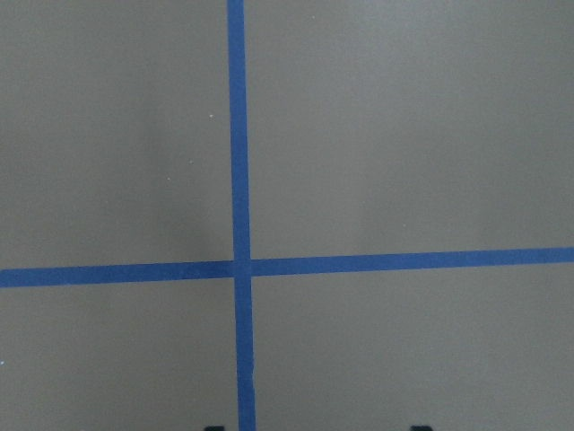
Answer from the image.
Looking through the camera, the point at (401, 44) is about 268 mm away.
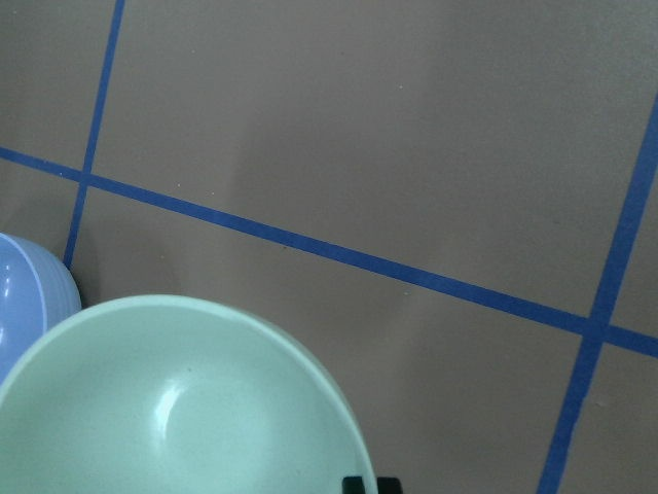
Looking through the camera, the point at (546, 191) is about 269 mm away.
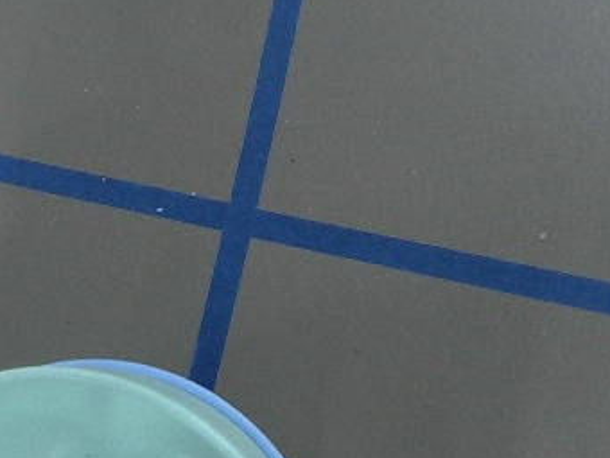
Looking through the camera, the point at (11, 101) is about 301 mm away.
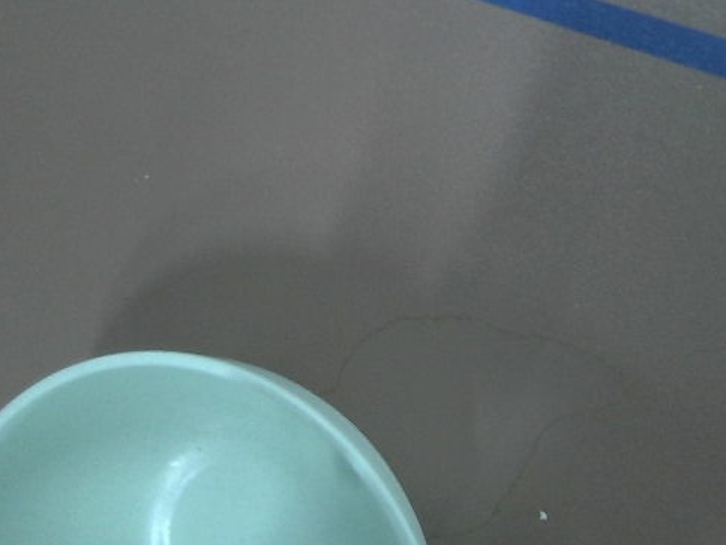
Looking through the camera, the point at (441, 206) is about 205 mm away.
